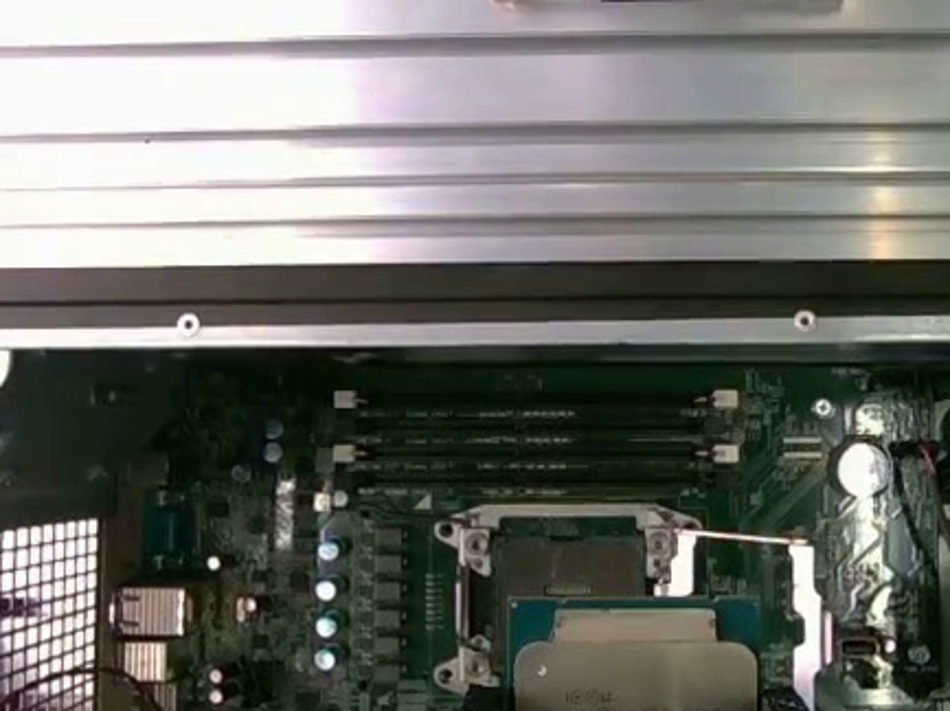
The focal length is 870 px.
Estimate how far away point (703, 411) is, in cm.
33.2
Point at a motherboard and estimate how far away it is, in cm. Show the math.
Pixel: (352, 516)
Edges: (120, 591), (936, 570)
Size in pixels = √((936 - 120)² + (591 - 570)²) = 816 px
Physical size ≈ 30.3 cm
Distance from the camera = focal length · physical size / size in pixels = 870 · 30.3 / 816 = 32.3 cm
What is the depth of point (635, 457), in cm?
33.6
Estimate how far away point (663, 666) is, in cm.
15.1
